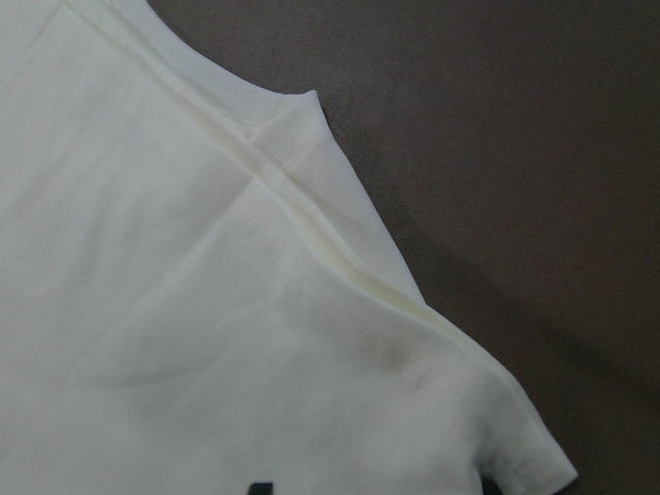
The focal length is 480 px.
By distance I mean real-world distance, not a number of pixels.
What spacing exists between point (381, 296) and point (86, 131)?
16.5cm

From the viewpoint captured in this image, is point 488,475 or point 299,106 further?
point 299,106

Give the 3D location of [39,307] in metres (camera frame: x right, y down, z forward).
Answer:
(-0.125, 0.027, 0.205)

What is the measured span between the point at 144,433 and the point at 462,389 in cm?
11.6

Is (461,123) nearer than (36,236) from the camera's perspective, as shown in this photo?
Yes

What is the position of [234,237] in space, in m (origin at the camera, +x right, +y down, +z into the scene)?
(-0.039, -0.003, 0.191)

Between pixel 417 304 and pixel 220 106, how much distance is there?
0.126 m

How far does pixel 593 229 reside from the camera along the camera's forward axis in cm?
16.1

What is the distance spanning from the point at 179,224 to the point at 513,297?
0.133 meters

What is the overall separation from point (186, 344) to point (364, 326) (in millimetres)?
70

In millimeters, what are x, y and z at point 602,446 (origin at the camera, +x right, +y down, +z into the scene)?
(81, 60, 142)

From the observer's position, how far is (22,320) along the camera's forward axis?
20.5cm

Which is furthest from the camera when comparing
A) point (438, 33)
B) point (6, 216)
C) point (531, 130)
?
point (6, 216)

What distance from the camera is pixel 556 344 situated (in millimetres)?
153

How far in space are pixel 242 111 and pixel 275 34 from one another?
0.043m

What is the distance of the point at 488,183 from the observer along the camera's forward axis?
0.175m

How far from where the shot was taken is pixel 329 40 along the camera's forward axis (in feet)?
0.700

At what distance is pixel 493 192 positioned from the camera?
174 millimetres

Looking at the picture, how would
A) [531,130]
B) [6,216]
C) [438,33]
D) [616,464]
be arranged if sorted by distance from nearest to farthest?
1. [616,464]
2. [531,130]
3. [438,33]
4. [6,216]

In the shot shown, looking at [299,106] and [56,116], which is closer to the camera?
[299,106]

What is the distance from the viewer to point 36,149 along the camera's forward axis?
0.234 m

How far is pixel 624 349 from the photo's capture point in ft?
0.485

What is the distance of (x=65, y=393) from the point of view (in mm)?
189
